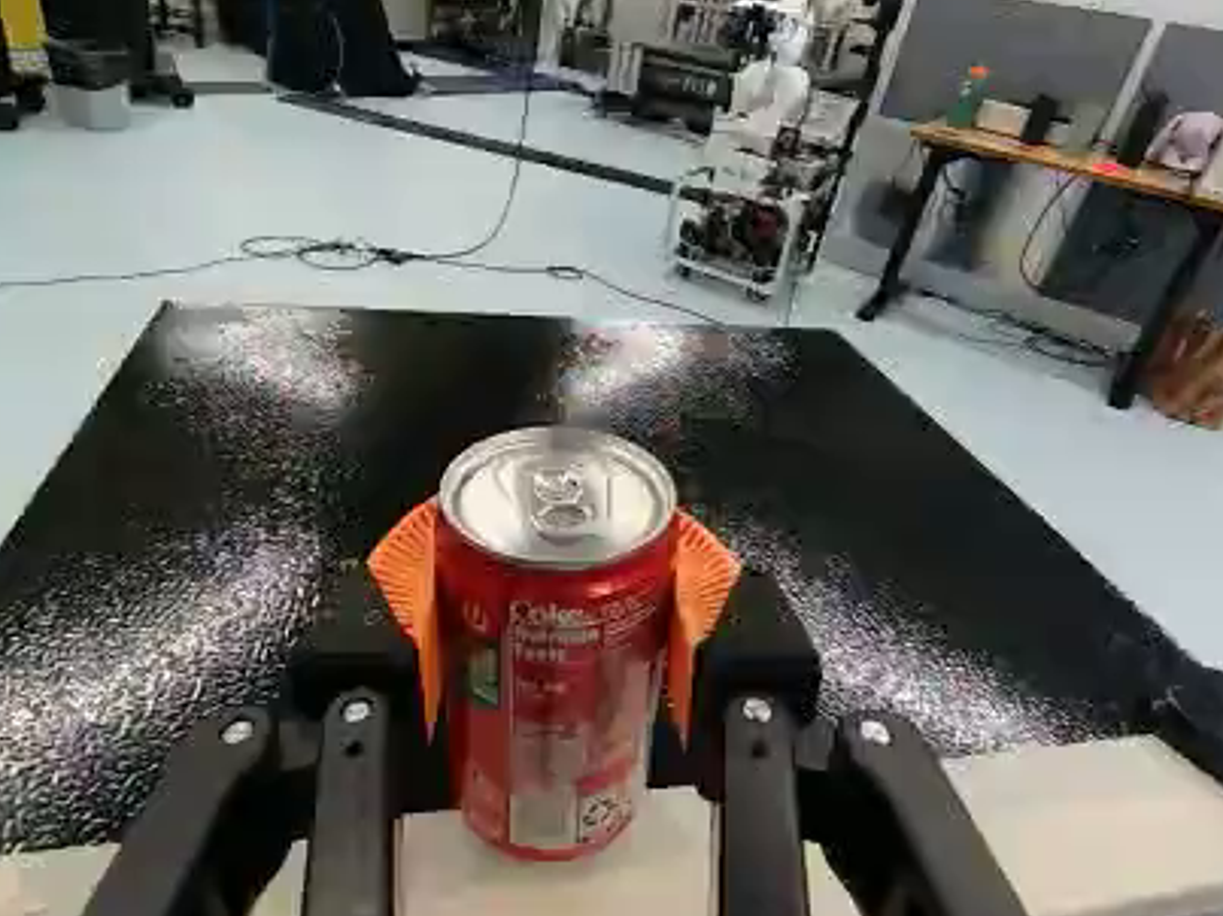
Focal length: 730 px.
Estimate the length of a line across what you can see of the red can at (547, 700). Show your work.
Physical span ≈ 11.3 cm
Opposite edges: (541, 857), (559, 430)
Apparent span = sqrt((559 - 541)^2 + (857 - 430)^2) = 427 px
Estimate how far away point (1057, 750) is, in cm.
25.2
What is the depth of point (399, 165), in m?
3.79
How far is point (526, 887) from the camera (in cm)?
19.3
